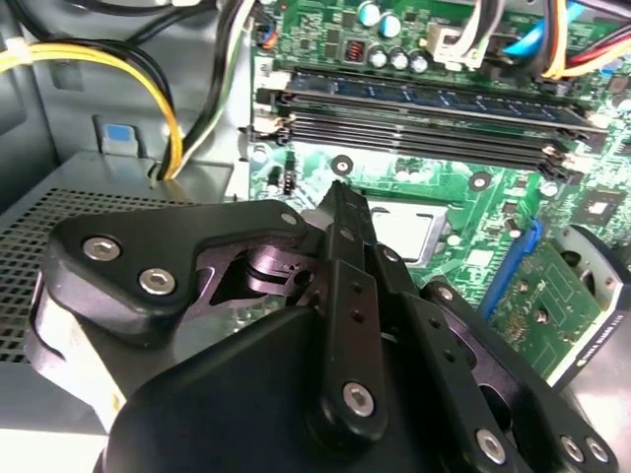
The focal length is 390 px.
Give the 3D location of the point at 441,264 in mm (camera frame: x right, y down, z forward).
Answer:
(80, 20, 247)

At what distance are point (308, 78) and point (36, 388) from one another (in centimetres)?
14.3

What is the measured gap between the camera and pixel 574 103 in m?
0.179

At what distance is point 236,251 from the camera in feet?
0.329

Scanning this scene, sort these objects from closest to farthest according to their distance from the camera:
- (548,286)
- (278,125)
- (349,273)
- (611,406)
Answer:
(349,273) → (278,125) → (548,286) → (611,406)

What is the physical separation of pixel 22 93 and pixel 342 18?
158mm

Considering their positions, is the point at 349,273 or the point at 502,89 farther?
the point at 502,89

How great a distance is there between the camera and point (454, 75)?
179 mm

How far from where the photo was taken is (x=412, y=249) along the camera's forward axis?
0.233 metres

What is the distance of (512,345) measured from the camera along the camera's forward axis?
22.7cm

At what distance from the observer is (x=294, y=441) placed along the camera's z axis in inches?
2.38

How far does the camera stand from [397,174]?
0.202m

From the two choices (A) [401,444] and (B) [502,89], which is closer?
(A) [401,444]

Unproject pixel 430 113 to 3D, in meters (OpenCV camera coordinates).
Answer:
(0.055, -0.057, 0.184)

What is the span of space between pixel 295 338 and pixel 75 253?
1.74 inches

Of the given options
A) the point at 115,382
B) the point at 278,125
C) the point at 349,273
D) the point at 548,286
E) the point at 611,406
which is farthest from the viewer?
the point at 611,406

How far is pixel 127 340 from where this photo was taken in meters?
0.069

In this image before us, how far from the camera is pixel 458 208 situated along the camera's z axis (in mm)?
220

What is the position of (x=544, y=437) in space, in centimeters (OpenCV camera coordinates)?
(4.9, 4.4, 8.2)

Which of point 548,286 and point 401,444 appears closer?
point 401,444

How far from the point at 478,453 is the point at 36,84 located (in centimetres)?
24.1

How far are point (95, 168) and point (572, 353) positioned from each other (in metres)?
0.255

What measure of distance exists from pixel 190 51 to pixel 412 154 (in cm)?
11.8
